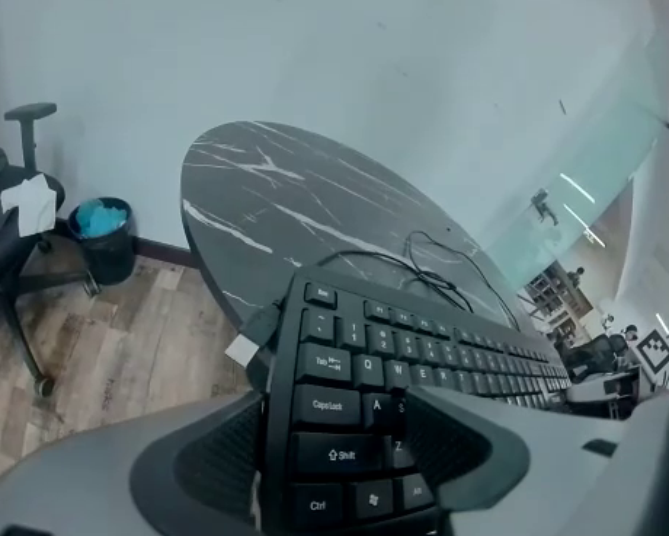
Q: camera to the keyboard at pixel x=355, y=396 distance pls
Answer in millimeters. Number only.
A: 96
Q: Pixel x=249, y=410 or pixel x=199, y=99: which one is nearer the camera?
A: pixel x=249, y=410
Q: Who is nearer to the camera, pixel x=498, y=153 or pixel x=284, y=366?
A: pixel x=284, y=366
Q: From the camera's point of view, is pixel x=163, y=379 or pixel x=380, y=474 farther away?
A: pixel x=163, y=379
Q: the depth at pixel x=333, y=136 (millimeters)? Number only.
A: 643
